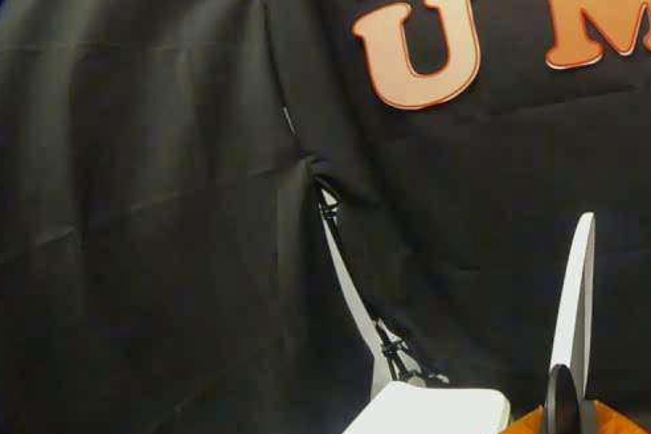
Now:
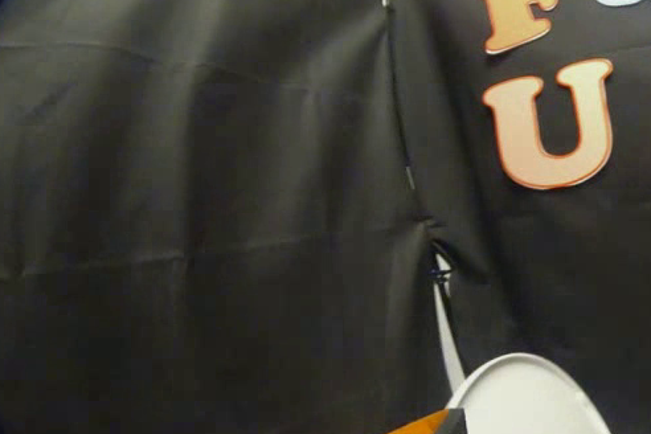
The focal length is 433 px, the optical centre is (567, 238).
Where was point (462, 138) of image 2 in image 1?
[338, 74]
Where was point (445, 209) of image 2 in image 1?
[325, 144]
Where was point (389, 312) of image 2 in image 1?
[282, 257]
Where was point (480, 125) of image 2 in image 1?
[354, 57]
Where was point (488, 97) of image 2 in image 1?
[358, 28]
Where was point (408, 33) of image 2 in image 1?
out of view
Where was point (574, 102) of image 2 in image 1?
[442, 22]
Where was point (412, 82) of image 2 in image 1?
[282, 24]
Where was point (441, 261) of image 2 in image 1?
[326, 195]
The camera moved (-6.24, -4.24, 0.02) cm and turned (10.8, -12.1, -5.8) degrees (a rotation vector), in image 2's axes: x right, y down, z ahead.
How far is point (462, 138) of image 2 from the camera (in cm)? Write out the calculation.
Match in image 1: (338, 74)
Lens distortion: too large to triangulate
Depth ≈ 113.0 cm
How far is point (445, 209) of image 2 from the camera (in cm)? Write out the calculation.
Match in image 1: (325, 144)
Lens distortion: too large to triangulate
Depth ≈ 115.5 cm
